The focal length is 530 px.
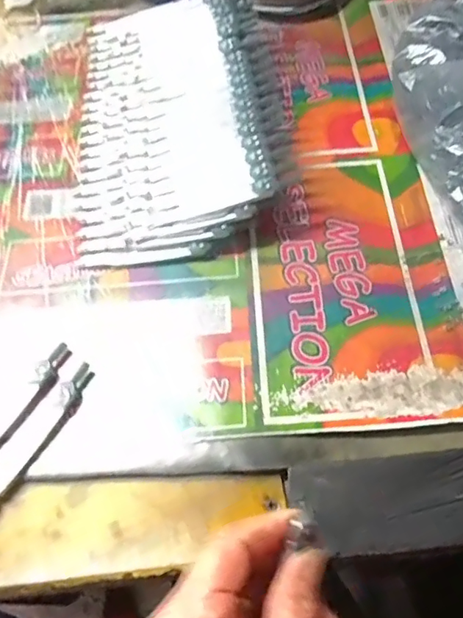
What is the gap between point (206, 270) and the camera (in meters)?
0.386

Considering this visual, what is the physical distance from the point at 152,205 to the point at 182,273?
0.054 meters

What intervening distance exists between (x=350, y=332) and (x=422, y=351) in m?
0.047

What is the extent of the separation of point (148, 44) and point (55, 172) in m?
0.153

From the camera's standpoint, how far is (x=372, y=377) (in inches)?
12.78

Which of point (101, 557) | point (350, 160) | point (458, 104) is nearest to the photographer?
point (101, 557)

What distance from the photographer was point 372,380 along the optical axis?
0.323 metres

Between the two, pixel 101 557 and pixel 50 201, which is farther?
pixel 50 201

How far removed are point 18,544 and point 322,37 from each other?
49.6 cm

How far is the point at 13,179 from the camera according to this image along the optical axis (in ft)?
1.475

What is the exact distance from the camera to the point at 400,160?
1.398ft

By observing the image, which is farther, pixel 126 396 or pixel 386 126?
pixel 386 126

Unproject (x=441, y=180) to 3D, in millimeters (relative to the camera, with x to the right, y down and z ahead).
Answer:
(156, -95, 392)

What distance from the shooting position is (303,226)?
1.309 ft

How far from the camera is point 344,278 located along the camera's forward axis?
0.371m

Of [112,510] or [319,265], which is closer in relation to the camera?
[112,510]

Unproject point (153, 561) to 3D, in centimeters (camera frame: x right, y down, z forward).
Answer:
(-4.1, 13.3, 27.7)

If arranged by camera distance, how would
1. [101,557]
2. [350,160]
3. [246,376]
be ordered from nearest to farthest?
[101,557] < [246,376] < [350,160]

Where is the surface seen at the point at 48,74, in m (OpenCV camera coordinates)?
(-0.168, -0.216, 0.526)

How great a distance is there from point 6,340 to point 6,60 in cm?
31.6

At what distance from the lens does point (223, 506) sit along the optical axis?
29.2cm

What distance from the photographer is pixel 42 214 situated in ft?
1.400

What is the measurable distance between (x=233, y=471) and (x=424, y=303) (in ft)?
0.557
